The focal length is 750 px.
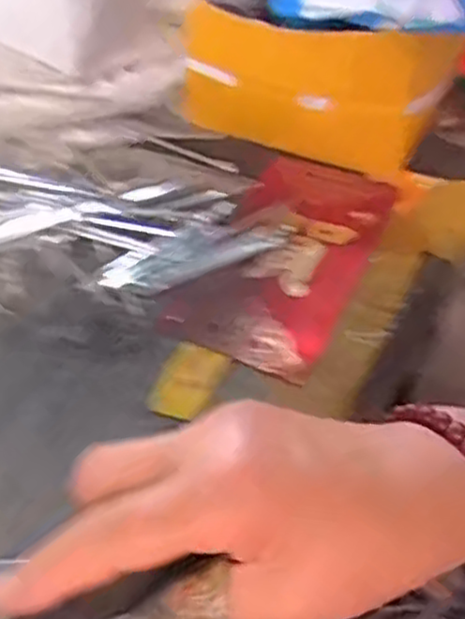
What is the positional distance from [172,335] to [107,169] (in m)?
0.14

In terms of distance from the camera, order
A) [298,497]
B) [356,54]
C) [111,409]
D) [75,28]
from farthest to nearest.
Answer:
[75,28] > [356,54] > [111,409] > [298,497]

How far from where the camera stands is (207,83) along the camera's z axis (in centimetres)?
48.9

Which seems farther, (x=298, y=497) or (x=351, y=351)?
(x=351, y=351)

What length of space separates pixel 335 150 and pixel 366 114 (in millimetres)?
35

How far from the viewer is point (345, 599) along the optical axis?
25.2 cm

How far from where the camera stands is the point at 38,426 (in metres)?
0.36

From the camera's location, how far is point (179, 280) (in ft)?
1.42

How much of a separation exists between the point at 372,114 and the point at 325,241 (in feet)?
0.26

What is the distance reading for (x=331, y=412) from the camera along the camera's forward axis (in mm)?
377

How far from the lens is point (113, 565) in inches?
9.20

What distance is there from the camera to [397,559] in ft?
0.82

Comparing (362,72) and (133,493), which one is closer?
(133,493)

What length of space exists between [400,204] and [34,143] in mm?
249

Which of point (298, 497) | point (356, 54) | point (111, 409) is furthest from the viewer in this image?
point (356, 54)

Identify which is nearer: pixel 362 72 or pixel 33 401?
pixel 33 401

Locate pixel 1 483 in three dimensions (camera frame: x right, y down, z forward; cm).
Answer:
(-10.7, 8.1, 34.0)

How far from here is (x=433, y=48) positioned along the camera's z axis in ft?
1.34

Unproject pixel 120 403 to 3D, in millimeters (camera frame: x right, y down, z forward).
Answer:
(-56, 47, 371)

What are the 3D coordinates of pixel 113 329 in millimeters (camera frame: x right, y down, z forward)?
(-65, 11, 403)

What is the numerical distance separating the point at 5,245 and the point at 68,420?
0.411 ft

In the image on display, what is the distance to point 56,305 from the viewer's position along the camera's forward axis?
409mm

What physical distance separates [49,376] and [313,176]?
214 millimetres
